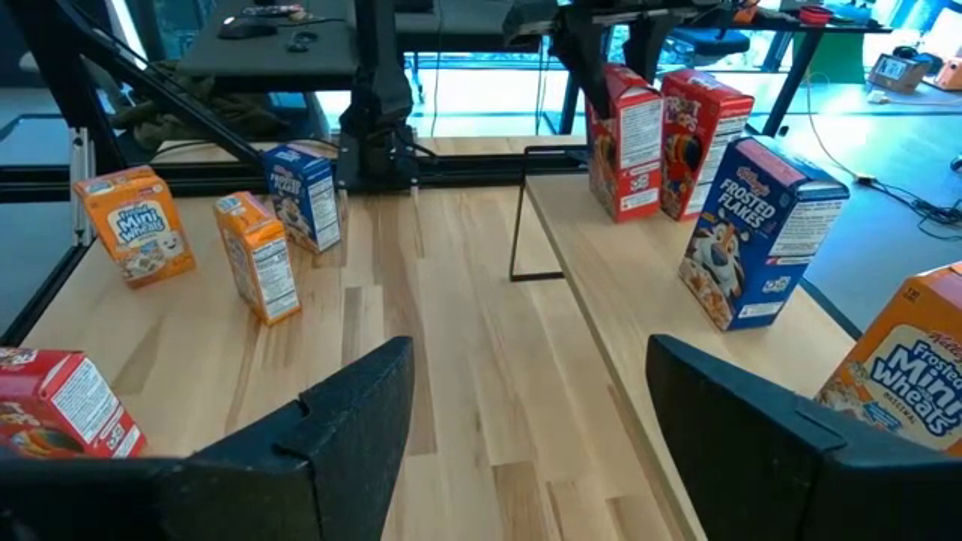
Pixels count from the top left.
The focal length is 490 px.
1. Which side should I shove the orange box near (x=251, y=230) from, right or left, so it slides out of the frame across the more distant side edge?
Left.
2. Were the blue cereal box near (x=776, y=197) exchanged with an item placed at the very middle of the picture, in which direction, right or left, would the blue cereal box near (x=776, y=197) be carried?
Left.
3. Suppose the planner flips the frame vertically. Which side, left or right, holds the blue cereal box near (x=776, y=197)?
Right.
